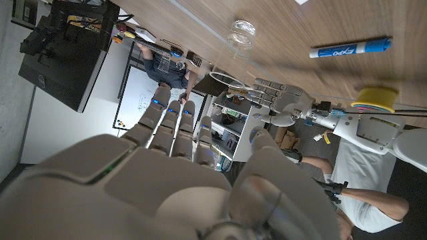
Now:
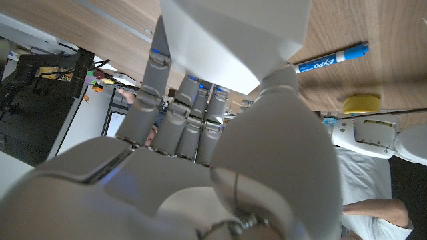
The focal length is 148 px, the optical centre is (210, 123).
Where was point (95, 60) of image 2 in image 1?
[120, 13]
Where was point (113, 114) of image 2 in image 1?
[132, 68]
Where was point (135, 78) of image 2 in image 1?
[156, 35]
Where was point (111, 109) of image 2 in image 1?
[130, 63]
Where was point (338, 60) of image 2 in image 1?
[358, 51]
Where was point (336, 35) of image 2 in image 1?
[361, 25]
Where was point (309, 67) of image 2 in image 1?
[329, 53]
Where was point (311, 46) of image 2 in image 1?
[334, 32]
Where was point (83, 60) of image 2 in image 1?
[109, 13]
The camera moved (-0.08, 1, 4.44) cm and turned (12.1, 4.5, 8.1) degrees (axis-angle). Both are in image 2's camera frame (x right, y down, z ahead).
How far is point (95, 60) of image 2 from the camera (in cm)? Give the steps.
Match in image 1: (120, 13)
Lens distortion: small, but non-square pixels can throw off triangulation
Depth by eye ≈ 60.3 cm
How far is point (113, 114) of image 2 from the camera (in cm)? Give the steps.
Match in image 1: (132, 68)
Lens distortion: small
With the camera's turn undone = (132, 68) rotated by (-12.1, -4.5, -8.1) degrees = (116, 112)
Disparity in x = 116 - 113 = 3 px, too small to triangulate
Depth by eye ≈ 176.5 cm
